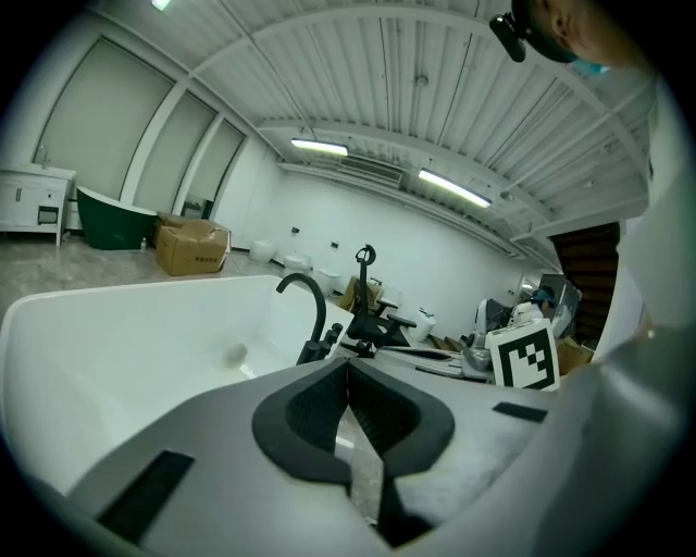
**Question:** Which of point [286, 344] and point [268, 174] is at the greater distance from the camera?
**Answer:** Point [268, 174]

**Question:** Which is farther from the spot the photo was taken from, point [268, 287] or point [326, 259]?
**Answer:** Point [326, 259]

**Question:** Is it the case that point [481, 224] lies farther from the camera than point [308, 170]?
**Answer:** No

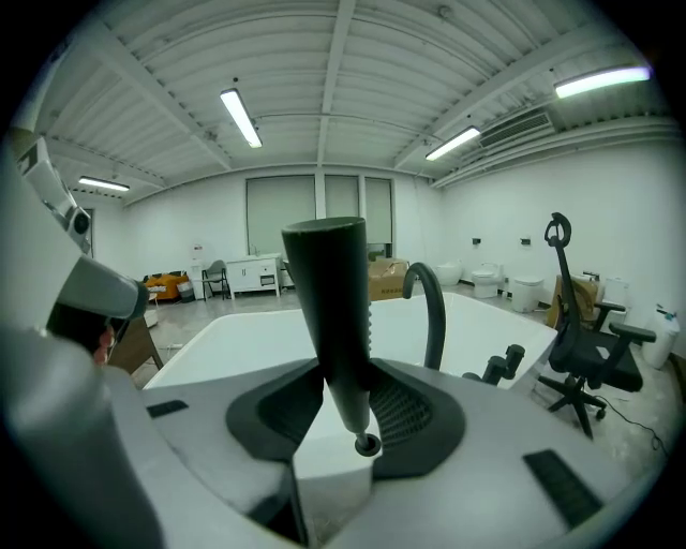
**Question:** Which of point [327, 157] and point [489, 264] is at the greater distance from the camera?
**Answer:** Point [327, 157]

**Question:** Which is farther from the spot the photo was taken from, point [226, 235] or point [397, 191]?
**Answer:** Point [397, 191]

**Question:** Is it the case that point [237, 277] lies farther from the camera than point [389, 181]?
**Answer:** No

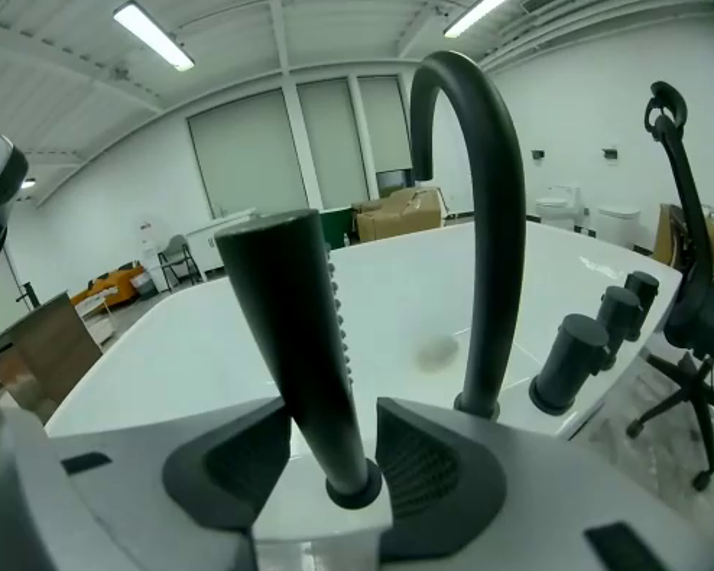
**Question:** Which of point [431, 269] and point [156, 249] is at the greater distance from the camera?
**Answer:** Point [156, 249]

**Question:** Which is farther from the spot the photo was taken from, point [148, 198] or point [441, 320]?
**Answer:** Point [148, 198]

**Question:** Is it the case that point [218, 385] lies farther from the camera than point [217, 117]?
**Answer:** No

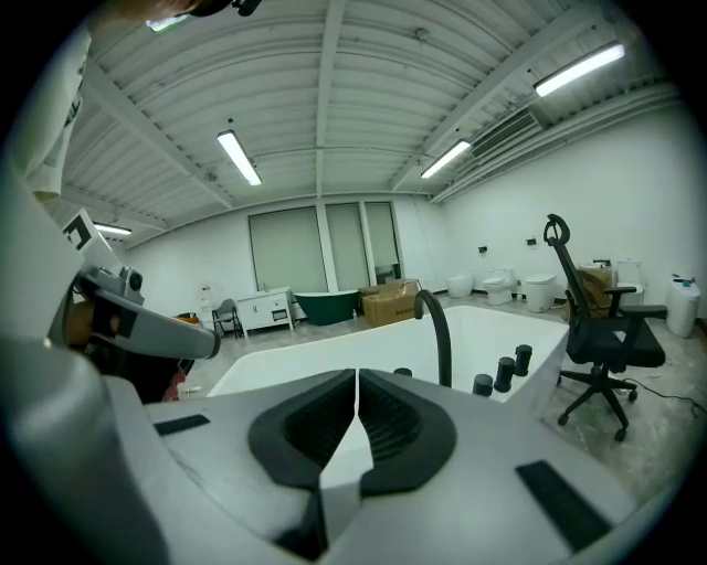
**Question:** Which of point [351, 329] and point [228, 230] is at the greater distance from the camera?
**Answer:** Point [228, 230]

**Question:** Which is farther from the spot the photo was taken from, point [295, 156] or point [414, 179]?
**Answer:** Point [414, 179]

